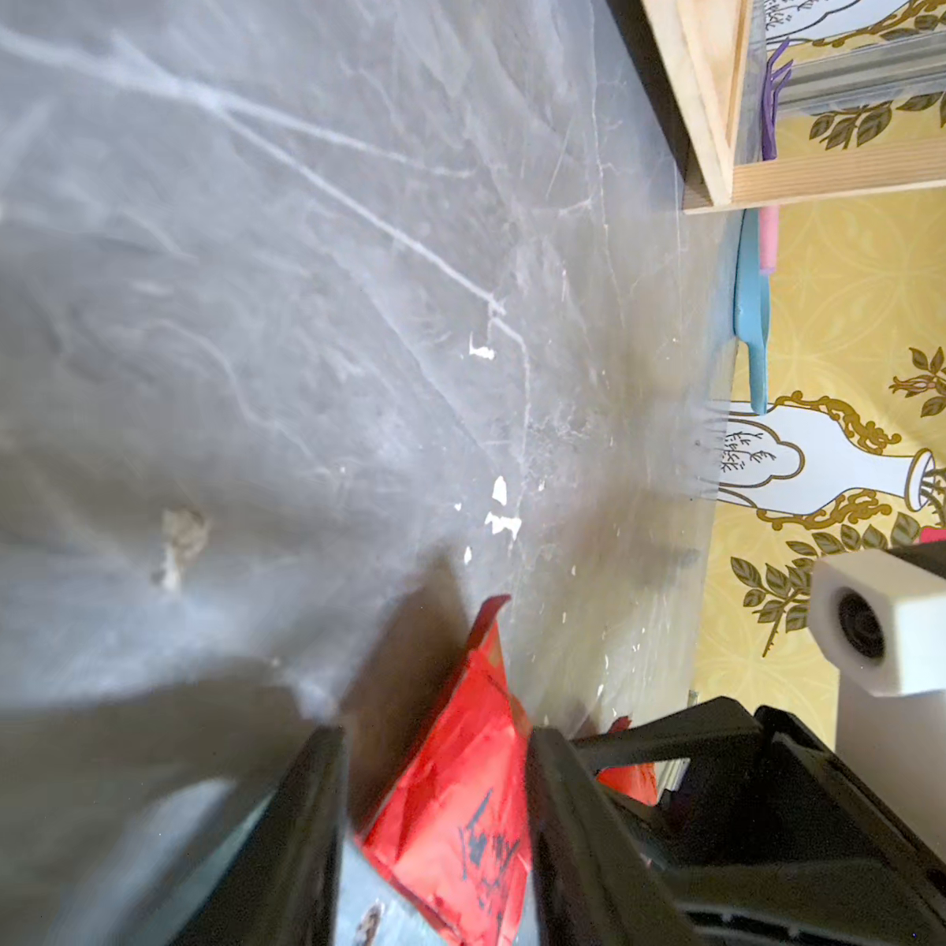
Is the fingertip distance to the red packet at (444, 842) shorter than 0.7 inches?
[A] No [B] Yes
A
